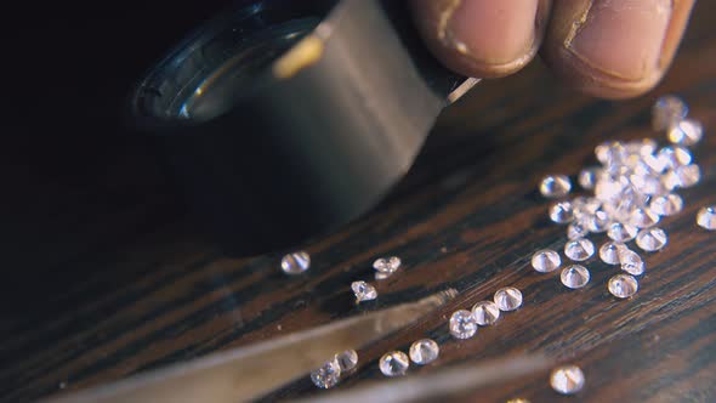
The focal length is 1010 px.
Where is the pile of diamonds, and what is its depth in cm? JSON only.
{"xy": [624, 200], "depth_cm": 10.7}
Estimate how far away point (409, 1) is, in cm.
9.1
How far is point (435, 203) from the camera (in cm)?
11.1
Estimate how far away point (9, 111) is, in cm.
13.0
